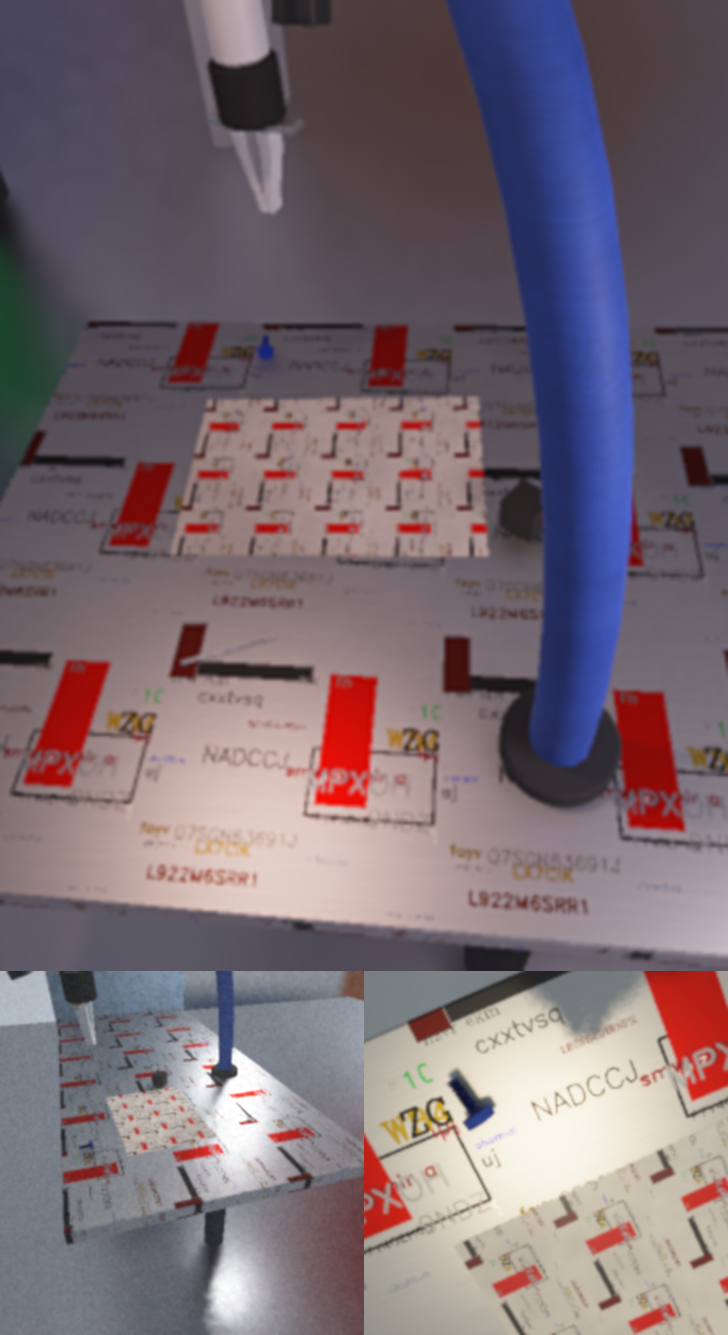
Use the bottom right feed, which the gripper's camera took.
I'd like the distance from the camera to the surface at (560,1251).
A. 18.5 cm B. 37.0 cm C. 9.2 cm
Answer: B
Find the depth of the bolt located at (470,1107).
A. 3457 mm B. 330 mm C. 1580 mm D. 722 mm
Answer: B
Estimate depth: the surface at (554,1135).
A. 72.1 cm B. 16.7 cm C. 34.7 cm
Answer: C
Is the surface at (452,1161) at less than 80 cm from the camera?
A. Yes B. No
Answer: A
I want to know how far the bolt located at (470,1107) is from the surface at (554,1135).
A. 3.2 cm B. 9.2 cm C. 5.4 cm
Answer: C
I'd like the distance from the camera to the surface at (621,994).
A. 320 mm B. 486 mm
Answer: A
